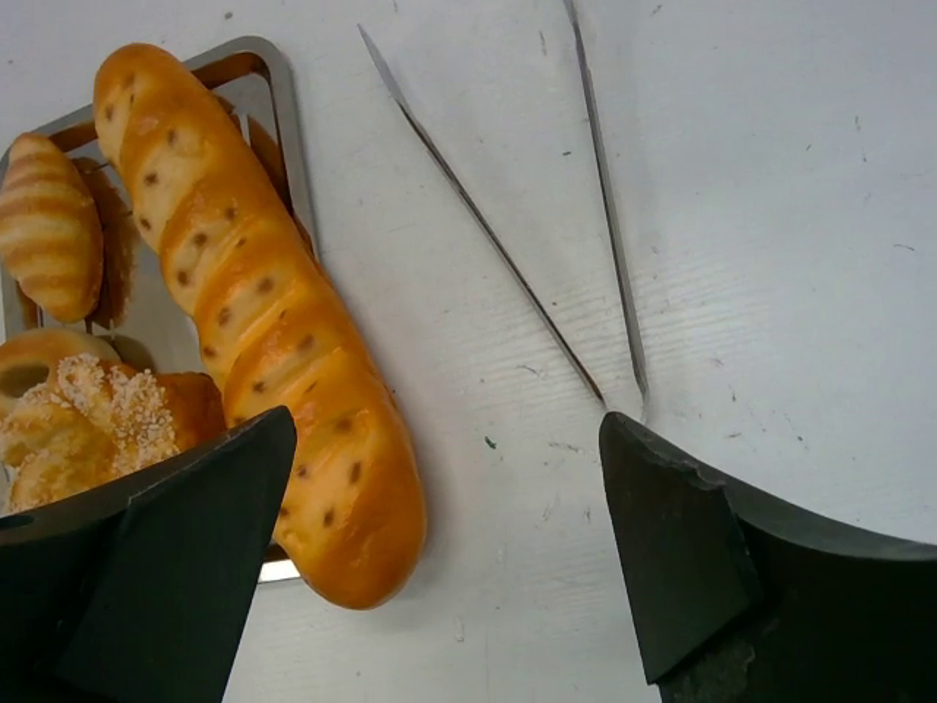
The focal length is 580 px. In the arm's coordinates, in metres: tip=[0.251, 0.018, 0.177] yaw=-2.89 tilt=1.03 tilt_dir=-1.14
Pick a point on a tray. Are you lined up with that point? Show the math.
Tray: pixel (245, 72)
Where the gripper would land if lowered straight down: (549, 426)
Gap right in the picture ≈ -0.203 m
Gap up in the picture ≈ 0.238 m
Picture right, in the arm's axes = (cos(yaw), sin(yaw)) = (cos(-2.89), sin(-2.89)) = (-0.969, -0.249)
Picture up, in the arm's axes = (-sin(yaw), cos(yaw)) = (0.249, -0.969)
Move = gap right * picture right + gap up * picture up = -0.203 * (-0.969, -0.249) + 0.238 * (0.249, -0.969) = (0.256, -0.180) m
Target = tip + move = (0.251, 0.018) + (0.256, -0.180) = (0.507, -0.162) m
Distance to move = sqrt(0.256^2 + (-0.180)^2) = 0.313 m
Lined up (within 0.02 m)? 0.313 >= 0.02, so no
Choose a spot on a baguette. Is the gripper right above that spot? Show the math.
Baguette: pixel (281, 343)
Where the gripper would land if lowered straight down: (549, 426)
Gap right in the picture ≈ -0.127 m
Gap up in the picture ≈ 0.042 m
Picture right, in the arm's axes = (cos(yaw), sin(yaw)) = (cos(-2.89), sin(-2.89)) = (-0.969, -0.249)
Picture up, in the arm's axes = (-sin(yaw), cos(yaw)) = (0.249, -0.969)
Move = gap right * picture right + gap up * picture up = -0.127 * (-0.969, -0.249) + 0.042 * (0.249, -0.969) = (0.134, -0.009) m
Target = tip + move = (0.251, 0.018) + (0.134, -0.009) = (0.385, 0.009) m
Distance to move = sqrt(0.134^2 + (-0.009)^2) = 0.134 m
Lined up (within 0.02 m)? 0.134 >= 0.02, so no
